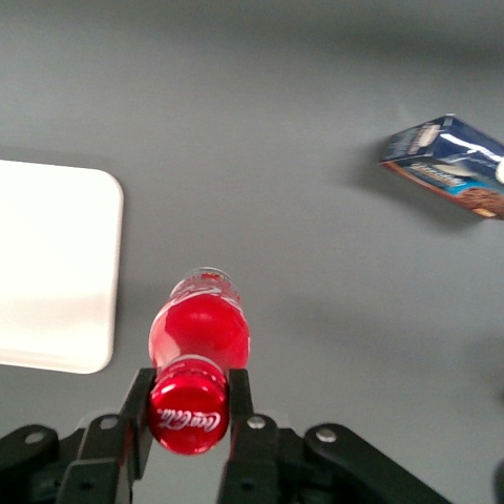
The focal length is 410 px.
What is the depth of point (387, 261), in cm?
51.6
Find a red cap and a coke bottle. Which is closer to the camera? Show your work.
Red cap: at (188, 414), depth: about 13.1 cm
Coke bottle: at (200, 333), depth: about 18.9 cm
Depths: 13.1 < 18.9
Answer: red cap
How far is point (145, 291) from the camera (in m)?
0.529
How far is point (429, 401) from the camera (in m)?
0.539
